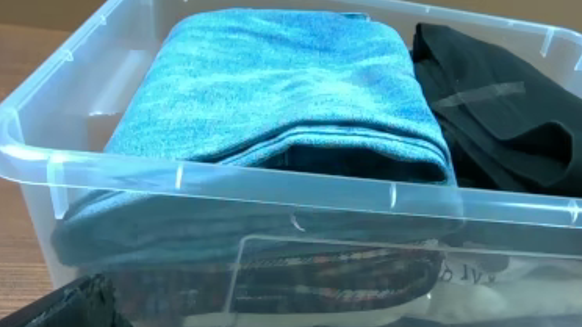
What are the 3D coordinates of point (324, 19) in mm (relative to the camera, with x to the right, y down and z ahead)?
(24, -100, 348)

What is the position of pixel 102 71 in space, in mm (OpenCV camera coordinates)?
(-103, -52, 295)

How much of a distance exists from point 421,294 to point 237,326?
90mm

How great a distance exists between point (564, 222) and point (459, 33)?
0.776ft

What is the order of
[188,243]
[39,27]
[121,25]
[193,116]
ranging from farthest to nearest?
[39,27] > [121,25] > [193,116] > [188,243]

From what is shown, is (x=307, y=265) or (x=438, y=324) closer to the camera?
(x=307, y=265)

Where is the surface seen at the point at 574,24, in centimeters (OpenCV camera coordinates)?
(36.7, -17.9, 59.9)

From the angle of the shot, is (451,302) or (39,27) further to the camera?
(39,27)

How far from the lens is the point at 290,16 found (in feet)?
1.15

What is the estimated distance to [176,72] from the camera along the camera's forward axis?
0.920ft

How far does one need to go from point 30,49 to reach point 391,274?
1.561 ft

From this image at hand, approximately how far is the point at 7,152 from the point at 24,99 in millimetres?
31

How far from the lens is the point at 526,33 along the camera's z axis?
0.42 m

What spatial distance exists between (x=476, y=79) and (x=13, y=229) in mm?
315

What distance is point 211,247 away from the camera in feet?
0.70

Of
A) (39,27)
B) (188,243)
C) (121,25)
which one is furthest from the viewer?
(39,27)

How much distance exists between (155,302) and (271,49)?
0.16m

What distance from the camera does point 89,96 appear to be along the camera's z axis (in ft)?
0.91

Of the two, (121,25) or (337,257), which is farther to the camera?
(121,25)

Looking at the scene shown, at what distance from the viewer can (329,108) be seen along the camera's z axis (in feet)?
0.75

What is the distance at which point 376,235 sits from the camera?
0.21 metres

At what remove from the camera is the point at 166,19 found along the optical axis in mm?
410

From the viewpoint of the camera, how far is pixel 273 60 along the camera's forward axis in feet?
0.98
